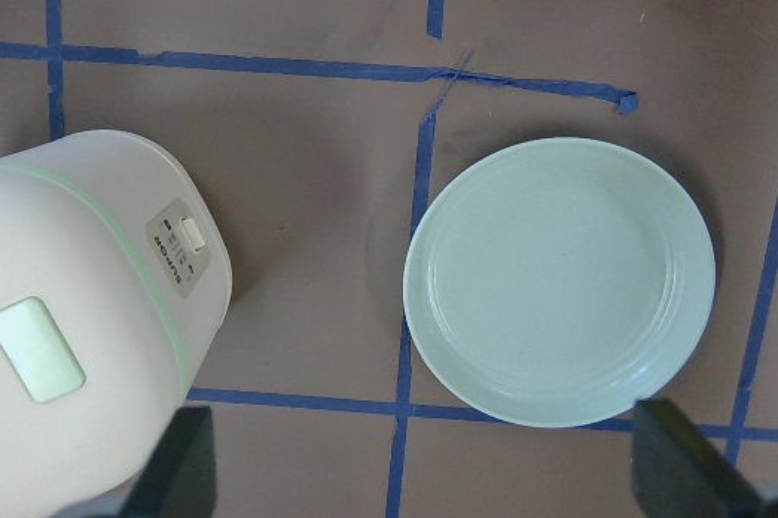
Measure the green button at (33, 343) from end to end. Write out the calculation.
Actual size ≈ 4.5 cm
Edges: (11, 305), (63, 395)
Size in pixels = √((63 - 11)² + (395 - 305)²) = 104 px
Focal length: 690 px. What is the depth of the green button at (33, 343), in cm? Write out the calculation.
Depth = focal length × actual size / size in pixels = 690 × 4.5 / 104 = 29.9 cm
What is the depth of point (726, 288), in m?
0.465
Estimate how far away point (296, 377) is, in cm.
49.2
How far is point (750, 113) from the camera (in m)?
0.439
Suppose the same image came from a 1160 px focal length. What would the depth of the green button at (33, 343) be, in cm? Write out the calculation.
Depth = focal length × actual size / size in pixels = 1160 × 4.5 / 104 = 50.2 cm
